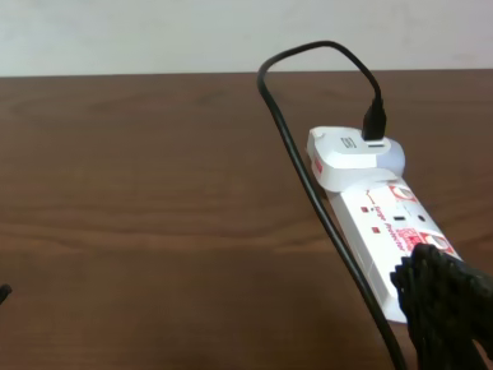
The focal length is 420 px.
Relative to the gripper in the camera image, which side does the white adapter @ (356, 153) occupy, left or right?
right
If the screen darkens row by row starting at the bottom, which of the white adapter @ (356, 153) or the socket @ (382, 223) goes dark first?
the socket
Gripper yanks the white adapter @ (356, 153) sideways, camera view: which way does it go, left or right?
left
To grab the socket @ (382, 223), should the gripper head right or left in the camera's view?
right
